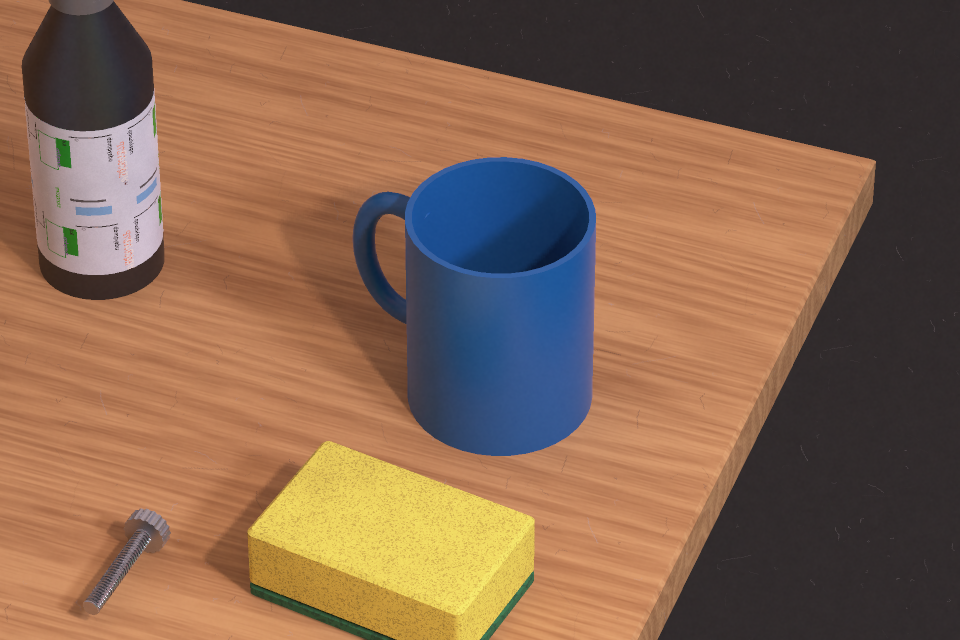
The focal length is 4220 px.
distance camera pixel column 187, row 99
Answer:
roughly 2.05 m
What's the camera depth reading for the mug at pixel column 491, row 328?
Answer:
roughly 1.81 m
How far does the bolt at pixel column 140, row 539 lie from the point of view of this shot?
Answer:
roughly 1.80 m
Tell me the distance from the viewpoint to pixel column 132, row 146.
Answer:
roughly 1.89 m
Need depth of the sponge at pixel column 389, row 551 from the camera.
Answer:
roughly 1.76 m
